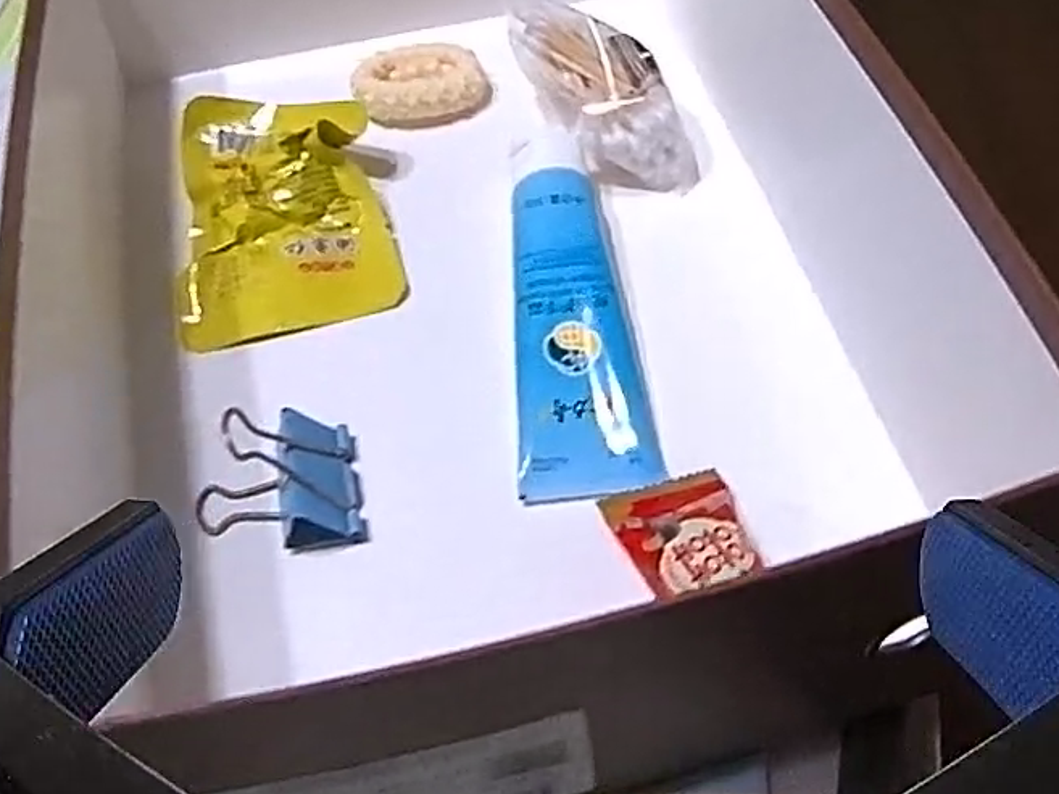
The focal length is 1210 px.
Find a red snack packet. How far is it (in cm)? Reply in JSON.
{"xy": [690, 543], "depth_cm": 33.3}
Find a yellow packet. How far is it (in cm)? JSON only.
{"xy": [287, 237], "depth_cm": 43.4}
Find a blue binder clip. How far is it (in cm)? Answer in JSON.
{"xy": [295, 479], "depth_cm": 36.4}
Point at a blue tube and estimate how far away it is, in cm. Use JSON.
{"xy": [577, 342], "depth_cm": 39.1}
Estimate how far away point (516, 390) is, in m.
0.395
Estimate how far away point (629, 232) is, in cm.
44.2
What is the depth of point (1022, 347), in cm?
27.5
